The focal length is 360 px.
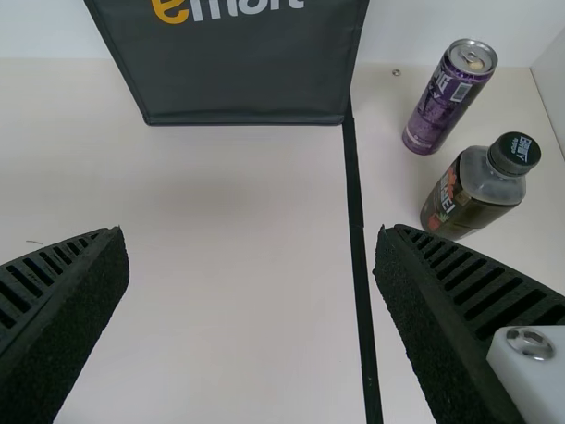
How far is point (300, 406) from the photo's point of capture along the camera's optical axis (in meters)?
0.381

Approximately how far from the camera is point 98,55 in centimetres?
58.1

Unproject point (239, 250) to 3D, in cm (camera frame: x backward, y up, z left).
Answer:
(-45.3, -4.8, 5.3)

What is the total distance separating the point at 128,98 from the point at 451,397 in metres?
0.591

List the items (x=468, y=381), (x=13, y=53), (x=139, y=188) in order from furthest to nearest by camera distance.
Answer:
(x=13, y=53) → (x=139, y=188) → (x=468, y=381)

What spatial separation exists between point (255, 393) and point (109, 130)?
41.1cm

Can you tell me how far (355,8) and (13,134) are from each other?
500 millimetres

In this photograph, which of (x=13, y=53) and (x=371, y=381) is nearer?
(x=371, y=381)

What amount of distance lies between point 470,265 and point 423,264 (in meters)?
0.010

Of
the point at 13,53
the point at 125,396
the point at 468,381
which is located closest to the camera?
the point at 468,381

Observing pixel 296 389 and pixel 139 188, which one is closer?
pixel 296 389

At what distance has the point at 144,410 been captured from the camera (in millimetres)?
375

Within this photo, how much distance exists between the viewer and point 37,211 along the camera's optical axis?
46.8 cm

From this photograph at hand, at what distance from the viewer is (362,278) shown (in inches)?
17.41

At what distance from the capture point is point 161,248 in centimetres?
45.2

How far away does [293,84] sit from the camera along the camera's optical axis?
1.542 feet

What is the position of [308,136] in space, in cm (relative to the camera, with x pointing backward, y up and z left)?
(-52.9, 10.9, -3.7)

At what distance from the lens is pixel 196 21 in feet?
1.211

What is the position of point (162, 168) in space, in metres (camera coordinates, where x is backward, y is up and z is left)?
(-0.500, 0.059, 0.166)

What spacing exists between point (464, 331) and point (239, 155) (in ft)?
1.521

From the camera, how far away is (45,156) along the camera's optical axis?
19.88 inches

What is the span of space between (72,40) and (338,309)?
56.2 centimetres
